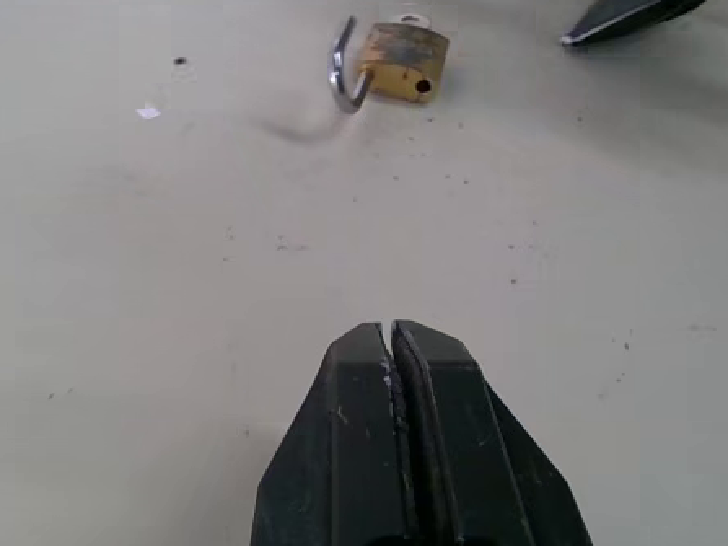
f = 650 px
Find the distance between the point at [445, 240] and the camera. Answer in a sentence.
The point at [445, 240] has a depth from the camera of 0.160 metres.
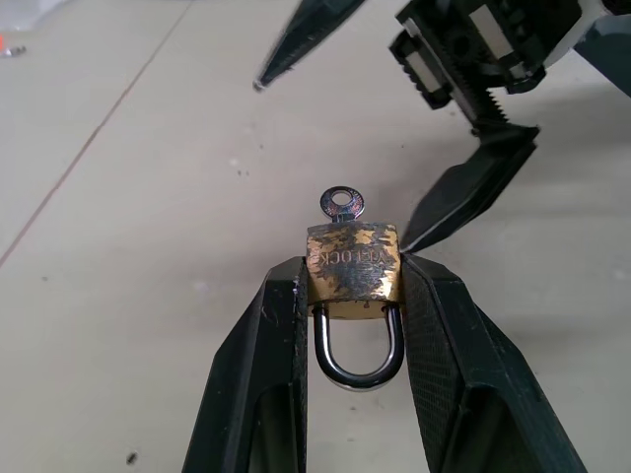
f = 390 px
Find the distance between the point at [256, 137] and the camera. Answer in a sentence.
The point at [256, 137] has a depth from the camera of 0.242 metres.
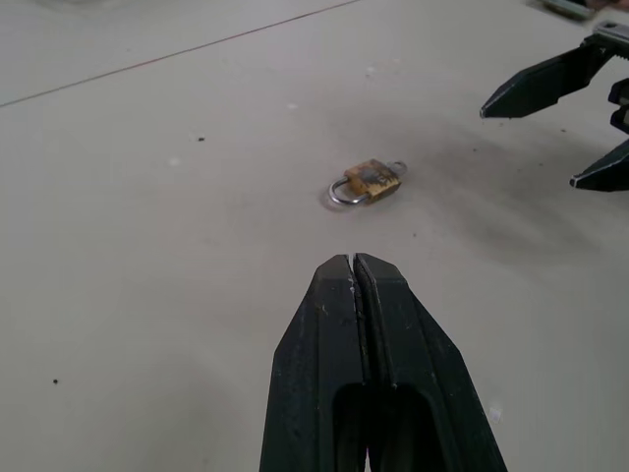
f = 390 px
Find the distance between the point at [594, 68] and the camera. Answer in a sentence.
The point at [594, 68] has a depth from the camera of 0.211 metres.
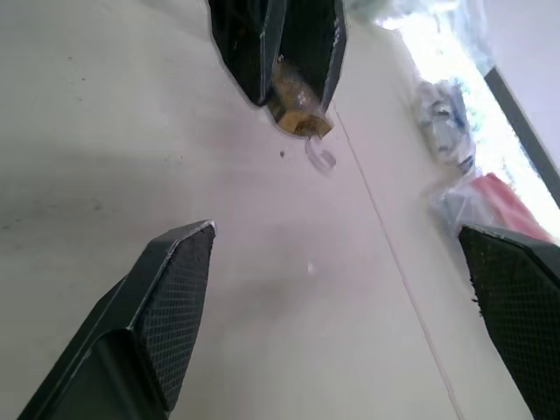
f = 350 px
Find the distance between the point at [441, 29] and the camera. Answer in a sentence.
The point at [441, 29] has a depth from the camera of 0.642 metres.
